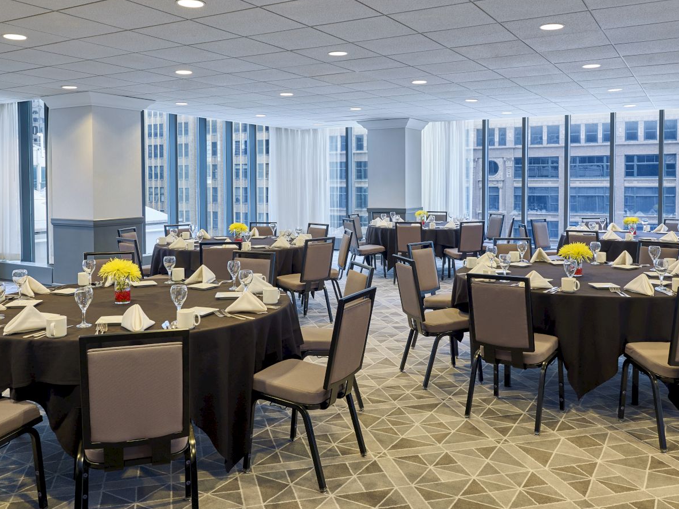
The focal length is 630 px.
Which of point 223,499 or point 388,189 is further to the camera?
point 388,189

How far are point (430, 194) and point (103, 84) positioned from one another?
8.35m

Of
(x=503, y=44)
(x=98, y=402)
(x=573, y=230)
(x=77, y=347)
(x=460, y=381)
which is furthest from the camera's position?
(x=573, y=230)

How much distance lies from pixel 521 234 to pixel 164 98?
6.67 metres

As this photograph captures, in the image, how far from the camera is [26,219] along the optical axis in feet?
37.4

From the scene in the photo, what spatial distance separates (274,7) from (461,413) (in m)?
3.41

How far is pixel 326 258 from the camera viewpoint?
23.6 ft

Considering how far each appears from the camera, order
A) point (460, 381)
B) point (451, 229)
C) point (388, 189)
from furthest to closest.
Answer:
point (388, 189)
point (451, 229)
point (460, 381)

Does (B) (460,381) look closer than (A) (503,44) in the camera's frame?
Yes

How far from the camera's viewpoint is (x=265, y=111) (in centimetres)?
1197

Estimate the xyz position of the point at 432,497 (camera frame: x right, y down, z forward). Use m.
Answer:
(0.47, 1.24, 3.20)

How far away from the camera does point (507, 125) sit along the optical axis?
14.0 m

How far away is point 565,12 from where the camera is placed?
17.1 ft

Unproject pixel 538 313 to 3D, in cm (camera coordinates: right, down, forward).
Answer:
(142, 42, 447)

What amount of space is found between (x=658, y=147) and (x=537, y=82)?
528cm

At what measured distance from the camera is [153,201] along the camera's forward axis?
12.5 m

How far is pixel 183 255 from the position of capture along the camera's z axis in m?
7.63

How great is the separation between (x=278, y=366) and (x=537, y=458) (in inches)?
63.1

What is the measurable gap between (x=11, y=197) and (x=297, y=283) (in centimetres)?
668

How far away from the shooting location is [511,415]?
4.33 m

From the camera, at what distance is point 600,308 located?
4.25 m

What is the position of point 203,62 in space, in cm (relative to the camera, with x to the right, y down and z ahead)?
(-154, -218, 709)
